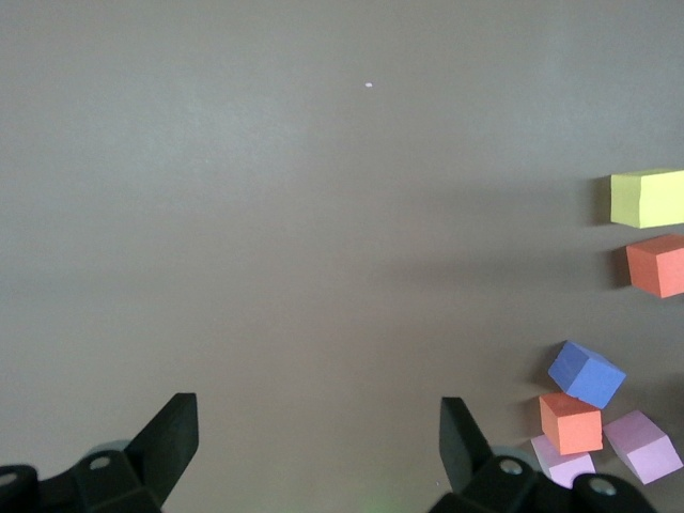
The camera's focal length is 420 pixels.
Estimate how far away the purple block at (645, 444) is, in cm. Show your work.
True size ≈ 6.7 cm
Edges: (621, 459), (663, 434)
Apparent size = √((663 - 621)² + (459 - 434)²) = 49 px
Depth = focal length · true size / apparent size = 420 · 6.7 / 49 = 57.4 cm
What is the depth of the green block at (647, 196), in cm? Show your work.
True size ≈ 6.9 cm
Edges: (647, 170), (647, 227)
Apparent size = 227 - 170 = 57 px
Depth = focal length · true size / apparent size = 420 · 6.9 / 57 = 50.8 cm
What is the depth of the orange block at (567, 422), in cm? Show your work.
True size ≈ 8.0 cm
Edges: (542, 425), (601, 419)
Apparent size = √((601 - 542)² + (425 - 419)²) = 59 px
Depth = focal length · true size / apparent size = 420 · 8.0 / 59 = 56.9 cm
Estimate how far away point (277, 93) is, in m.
0.529
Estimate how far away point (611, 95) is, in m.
0.525
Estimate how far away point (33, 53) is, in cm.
52.2
